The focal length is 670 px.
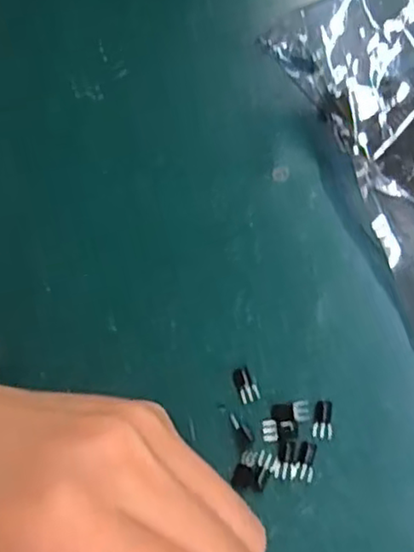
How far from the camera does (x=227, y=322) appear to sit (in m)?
0.252

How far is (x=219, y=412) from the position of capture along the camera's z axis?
0.782ft

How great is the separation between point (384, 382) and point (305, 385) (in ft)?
0.092

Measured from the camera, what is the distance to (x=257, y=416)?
235 mm

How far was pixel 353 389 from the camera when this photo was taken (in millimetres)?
237

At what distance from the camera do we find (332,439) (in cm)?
23.0

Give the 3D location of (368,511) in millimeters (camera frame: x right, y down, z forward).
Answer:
(51, 73, 217)

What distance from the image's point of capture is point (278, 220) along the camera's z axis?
0.275 m

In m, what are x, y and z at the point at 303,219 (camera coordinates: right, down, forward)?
(0.040, -0.024, 0.274)

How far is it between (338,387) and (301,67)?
0.139 m

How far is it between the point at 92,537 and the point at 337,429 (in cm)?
10.7

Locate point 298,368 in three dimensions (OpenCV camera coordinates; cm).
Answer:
(3.3, 3.2, 24.2)

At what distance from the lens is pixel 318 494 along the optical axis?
0.222 meters

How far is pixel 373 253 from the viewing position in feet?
0.830

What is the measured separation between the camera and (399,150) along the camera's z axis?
0.887ft
